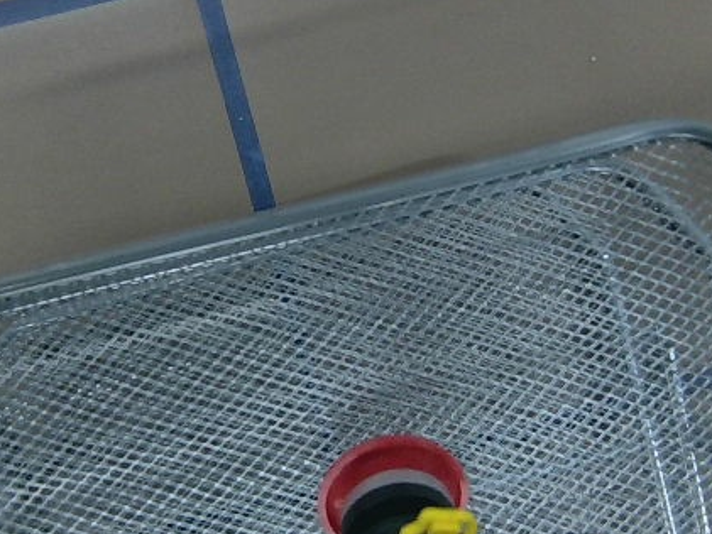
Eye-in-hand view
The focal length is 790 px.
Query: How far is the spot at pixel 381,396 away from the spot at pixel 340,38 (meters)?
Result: 0.157 m.
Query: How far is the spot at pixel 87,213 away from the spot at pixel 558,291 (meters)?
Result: 0.211 m.
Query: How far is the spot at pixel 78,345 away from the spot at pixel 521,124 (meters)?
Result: 0.218 m.
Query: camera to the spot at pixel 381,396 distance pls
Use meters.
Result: 0.347 m.
